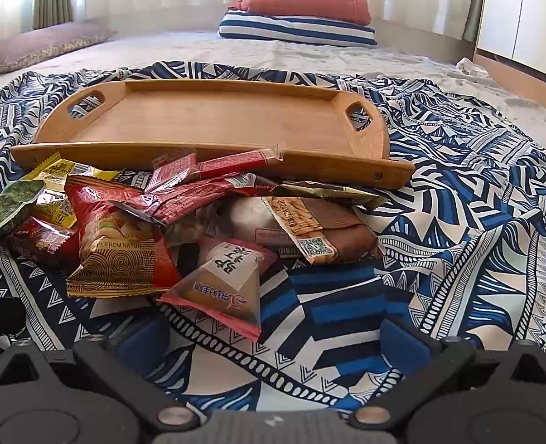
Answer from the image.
Point <523, 433> or point <526, 25>, farther from camera?
Answer:
My answer is point <526, 25>.
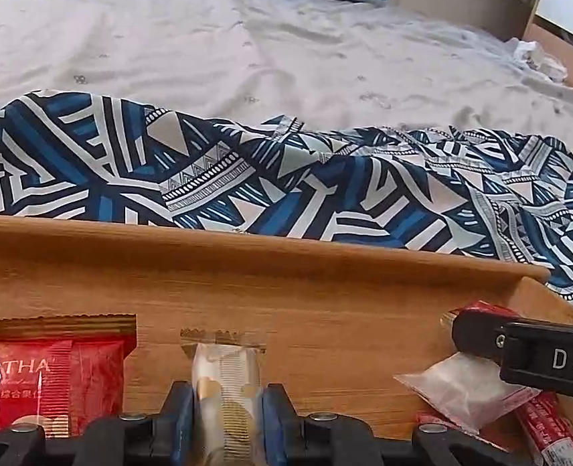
Point <229, 94> or point <506, 274>, farther from camera?
Answer:
My answer is point <229, 94>.
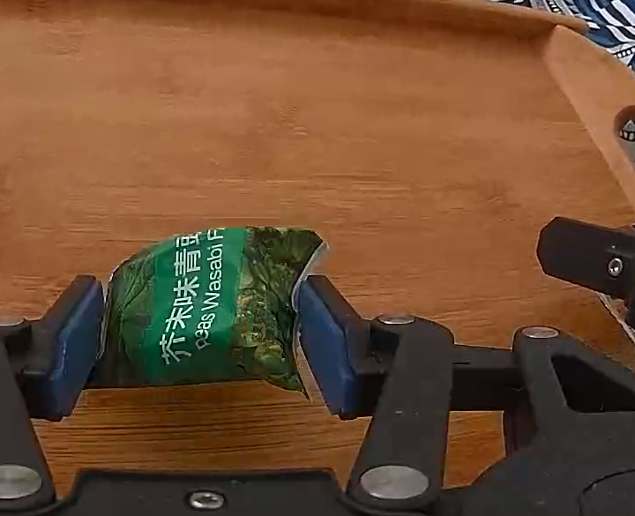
Point <610, 72> or point <456, 481>, farther from camera?
Answer:
My answer is point <610, 72>.
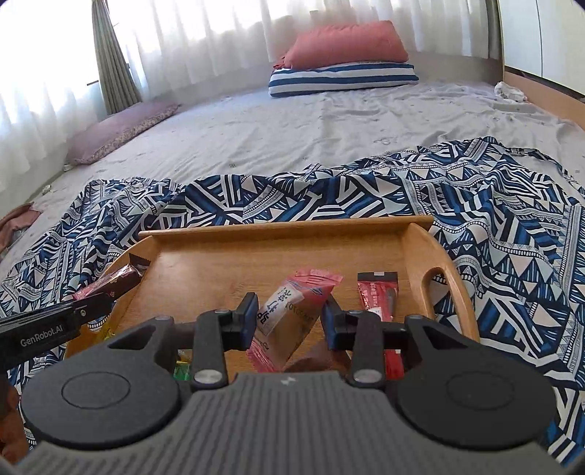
Point <429, 91> or point <436, 78>, farther from camera?
Answer:
My answer is point <436, 78>.
